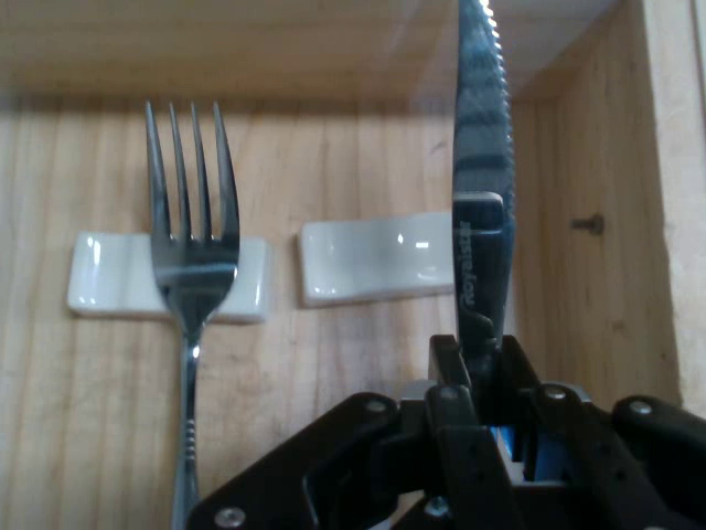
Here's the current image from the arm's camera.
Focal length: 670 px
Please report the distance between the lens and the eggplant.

not in frame

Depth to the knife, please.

16.5 centimeters

